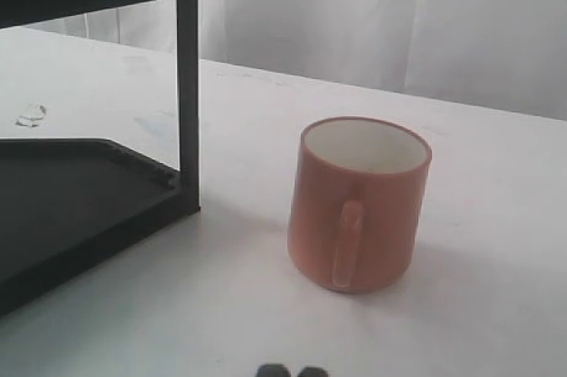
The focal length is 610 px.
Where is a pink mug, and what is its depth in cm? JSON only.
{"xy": [362, 167], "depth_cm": 35.9}
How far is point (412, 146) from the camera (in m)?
0.384
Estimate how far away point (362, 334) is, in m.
0.371
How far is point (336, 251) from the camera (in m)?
0.374
